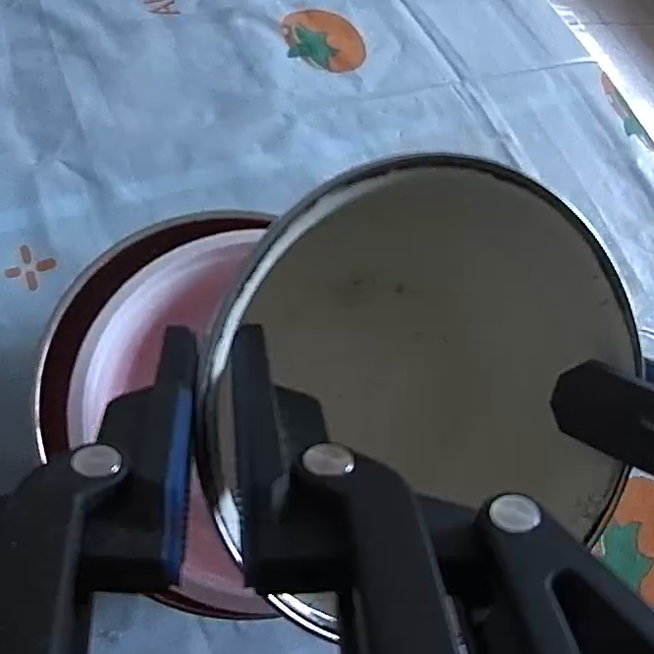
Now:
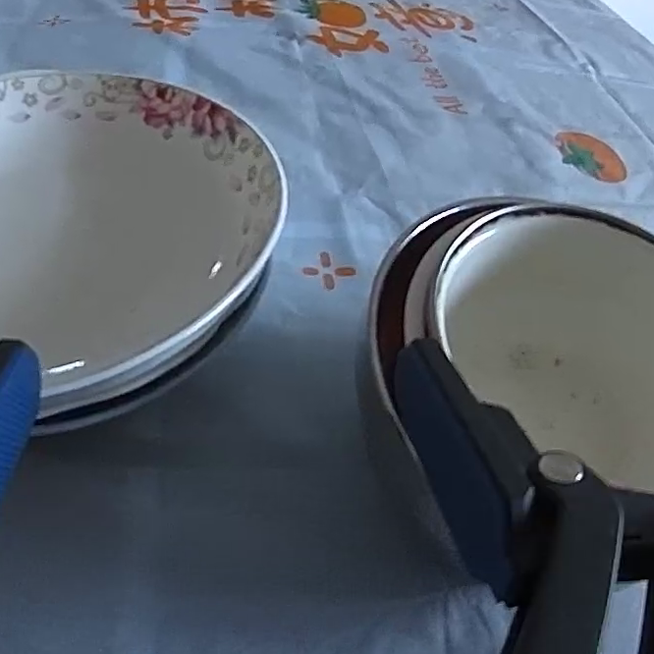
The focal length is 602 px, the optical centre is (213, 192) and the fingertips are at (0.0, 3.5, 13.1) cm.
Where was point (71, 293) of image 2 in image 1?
out of view
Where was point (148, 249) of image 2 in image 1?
out of view
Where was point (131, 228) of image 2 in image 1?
out of view
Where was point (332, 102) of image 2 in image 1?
[26, 37]
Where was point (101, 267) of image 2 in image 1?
out of view
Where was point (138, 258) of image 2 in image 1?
out of view
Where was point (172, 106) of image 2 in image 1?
out of view
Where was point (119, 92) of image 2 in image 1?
out of view
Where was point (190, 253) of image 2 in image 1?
out of view
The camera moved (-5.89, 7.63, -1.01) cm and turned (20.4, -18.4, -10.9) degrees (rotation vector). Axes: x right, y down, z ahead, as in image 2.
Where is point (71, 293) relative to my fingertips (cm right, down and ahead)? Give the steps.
In image 1: out of view, so can't triangulate
Estimated depth ≈ 20.8 cm
Right of the camera ≈ -5.1 cm
Down from the camera ≈ 3.6 cm
From the fingertips = (right, down, depth) − fingertips = (-5.1, 3.6, 20.8) − (0.0, 3.5, 13.1) = (-5.1, 0.1, 7.7) cm
Is that point where the fingertips would close? no
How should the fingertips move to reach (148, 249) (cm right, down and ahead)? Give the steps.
In image 1: out of view, so can't triangulate
Estimated depth ≈ 22.2 cm
Right of the camera = (x − centre x) × depth ÷ focal length = (148 − 213) × 22.2 ÷ 602 = -2.4 cm
Down from the camera = (y − centre y) × depth ÷ focal length = (249 − 192) × 22.2 ÷ 602 = 2.1 cm
From the fingertips = (right, down, depth) − fingertips = (-2.4, 2.1, 22.2) − (0.0, 3.5, 13.1) = (-2.4, -1.4, 9.1) cm
Is that point where the fingertips would close? no
